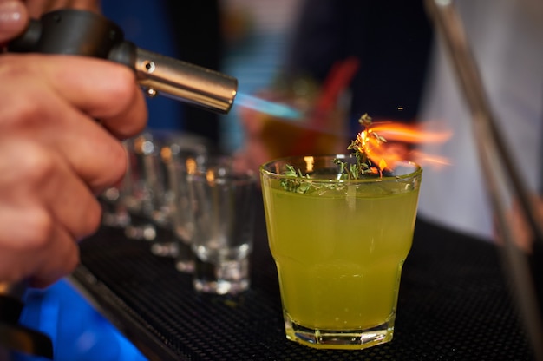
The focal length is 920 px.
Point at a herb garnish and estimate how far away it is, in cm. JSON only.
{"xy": [344, 167], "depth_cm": 47.8}
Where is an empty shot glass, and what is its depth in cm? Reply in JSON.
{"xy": [222, 228], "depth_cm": 57.6}
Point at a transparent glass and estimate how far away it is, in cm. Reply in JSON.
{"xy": [338, 248], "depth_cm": 45.8}
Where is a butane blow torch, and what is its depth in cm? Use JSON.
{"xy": [127, 55], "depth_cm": 46.4}
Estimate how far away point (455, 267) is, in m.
0.588
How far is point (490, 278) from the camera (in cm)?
56.5
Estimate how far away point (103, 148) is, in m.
0.440
